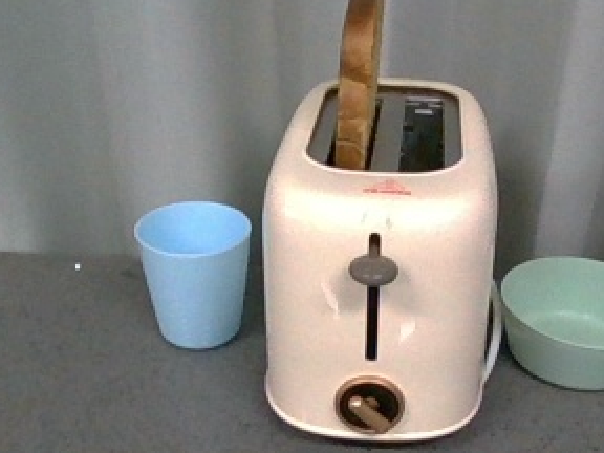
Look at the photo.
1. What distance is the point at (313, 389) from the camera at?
Around 47.6 cm
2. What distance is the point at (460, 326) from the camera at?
Around 45.2 cm
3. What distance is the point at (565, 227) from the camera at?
Around 65.9 cm
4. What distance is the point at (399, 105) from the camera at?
Around 58.4 cm
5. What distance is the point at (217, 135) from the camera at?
Around 66.6 cm
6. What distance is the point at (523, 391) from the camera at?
Around 55.1 cm
